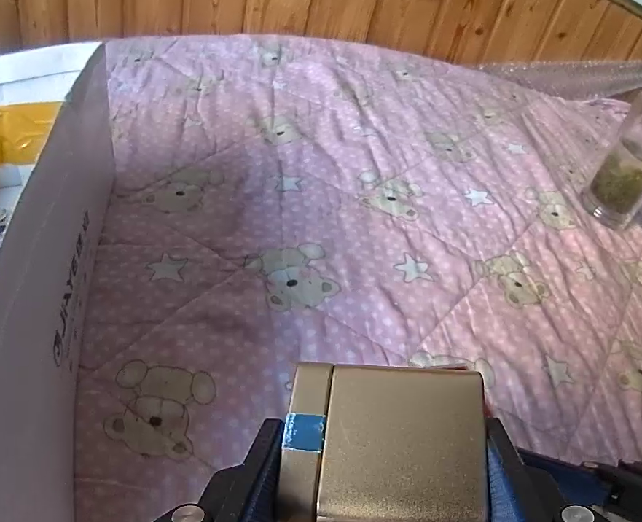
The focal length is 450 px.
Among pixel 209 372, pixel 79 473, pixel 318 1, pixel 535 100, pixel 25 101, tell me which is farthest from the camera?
pixel 535 100

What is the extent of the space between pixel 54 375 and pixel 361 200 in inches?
10.64

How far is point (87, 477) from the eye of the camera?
0.193 metres

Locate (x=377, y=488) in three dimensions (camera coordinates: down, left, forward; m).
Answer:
(0.052, -0.012, 0.094)

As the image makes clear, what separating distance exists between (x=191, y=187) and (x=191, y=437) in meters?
0.206

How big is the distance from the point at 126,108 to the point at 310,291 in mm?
302

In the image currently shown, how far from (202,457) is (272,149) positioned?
0.915 feet

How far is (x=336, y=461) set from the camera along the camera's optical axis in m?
0.099

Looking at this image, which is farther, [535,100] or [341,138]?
[535,100]

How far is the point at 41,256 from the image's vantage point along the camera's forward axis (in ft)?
0.577

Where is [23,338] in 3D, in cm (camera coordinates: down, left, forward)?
(2.7, 12.2, 15.2)

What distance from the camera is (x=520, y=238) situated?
377 millimetres

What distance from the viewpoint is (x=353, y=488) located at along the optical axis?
0.309 ft

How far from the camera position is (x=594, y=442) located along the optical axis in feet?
0.800

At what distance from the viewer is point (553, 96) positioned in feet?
2.192

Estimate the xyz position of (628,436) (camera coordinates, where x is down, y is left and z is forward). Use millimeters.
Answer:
(121, -217, 248)

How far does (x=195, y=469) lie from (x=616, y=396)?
0.963 ft

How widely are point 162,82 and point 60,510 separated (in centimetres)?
45.1

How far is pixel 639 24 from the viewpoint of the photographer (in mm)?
560

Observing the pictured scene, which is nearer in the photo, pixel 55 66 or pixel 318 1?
pixel 55 66

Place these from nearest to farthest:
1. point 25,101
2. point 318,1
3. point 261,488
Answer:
point 261,488 → point 25,101 → point 318,1

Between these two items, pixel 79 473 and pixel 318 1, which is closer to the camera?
pixel 79 473

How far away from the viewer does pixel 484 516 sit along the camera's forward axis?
0.282 ft
